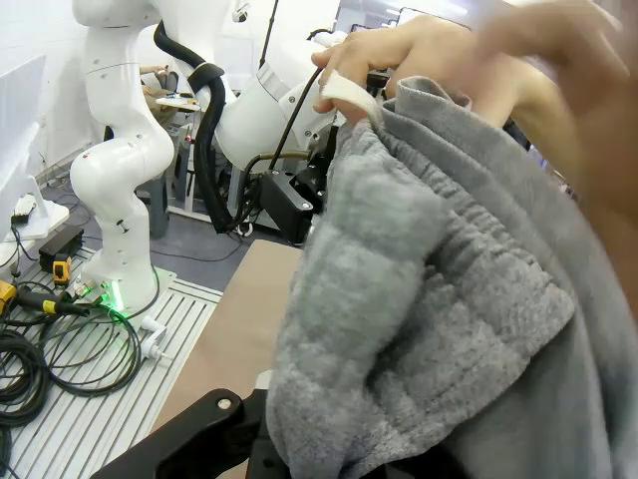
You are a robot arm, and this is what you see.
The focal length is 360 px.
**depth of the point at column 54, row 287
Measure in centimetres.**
Roughly 71.7 cm.

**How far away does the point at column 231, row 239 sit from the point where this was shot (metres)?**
Roughly 2.436 m.

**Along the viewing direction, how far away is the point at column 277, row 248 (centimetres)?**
Roughly 88.0 cm.

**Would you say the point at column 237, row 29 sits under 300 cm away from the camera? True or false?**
True.

